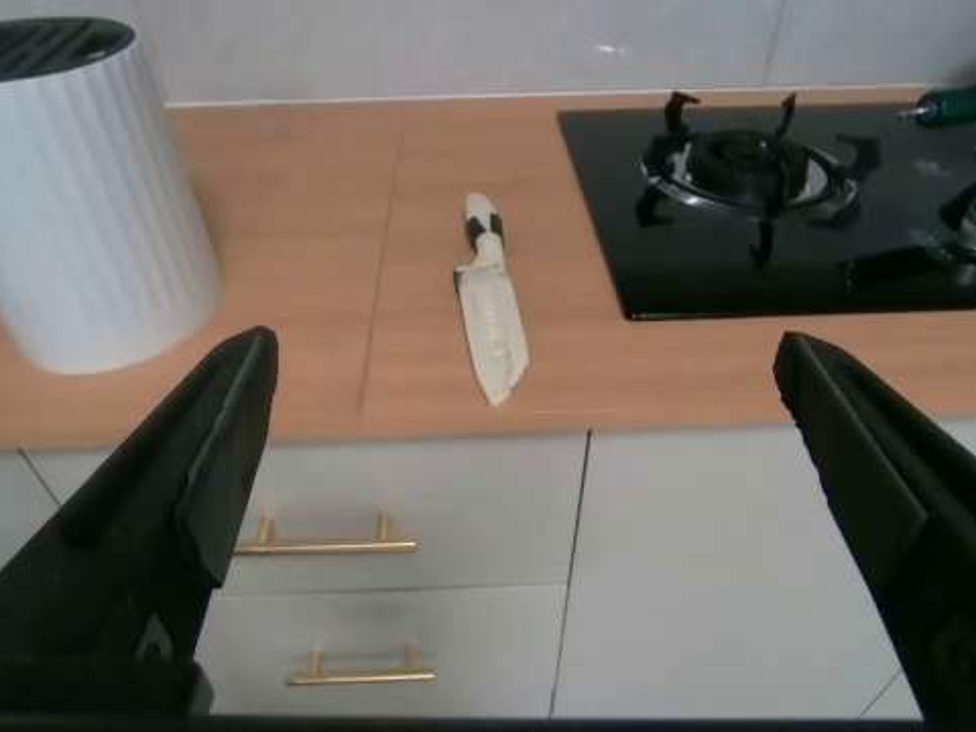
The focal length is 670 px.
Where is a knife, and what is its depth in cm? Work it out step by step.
Position in the image: (489, 326)
Edges: (460, 304), (514, 293)
Span in the image = √((514 - 460)² + (304 - 293)²) = 55 px
Physical span ≈ 4.0 cm
Depth = focal length · physical span / span in the image = 670 · 4.0 / 55 = 48.7 cm
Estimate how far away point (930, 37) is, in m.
0.894
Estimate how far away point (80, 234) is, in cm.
41.5
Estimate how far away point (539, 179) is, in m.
0.650
